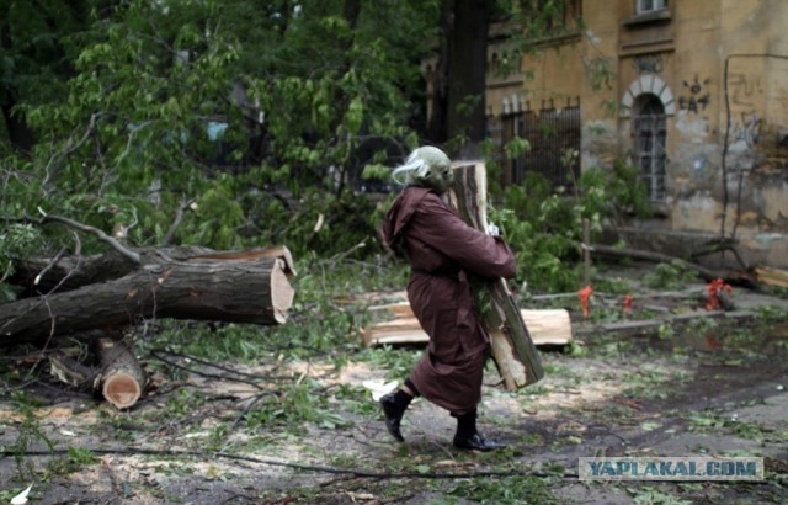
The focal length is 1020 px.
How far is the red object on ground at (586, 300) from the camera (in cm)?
1103.5
